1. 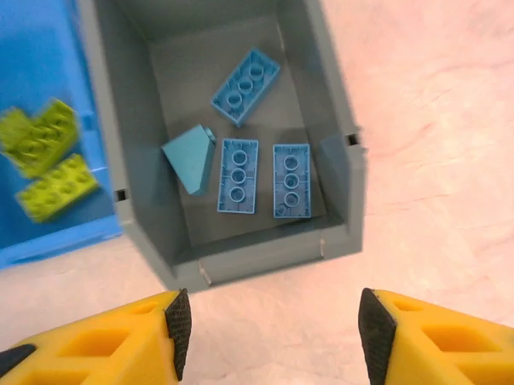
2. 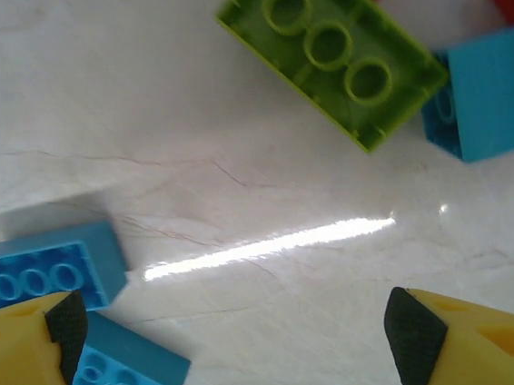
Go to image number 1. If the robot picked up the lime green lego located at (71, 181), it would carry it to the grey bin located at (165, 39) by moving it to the right in the frame.
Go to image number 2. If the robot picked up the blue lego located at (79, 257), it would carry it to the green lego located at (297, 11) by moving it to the right in the frame.
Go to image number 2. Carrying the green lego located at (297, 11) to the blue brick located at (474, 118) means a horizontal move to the right in the frame.
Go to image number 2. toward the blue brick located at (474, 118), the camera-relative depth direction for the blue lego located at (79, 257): closer
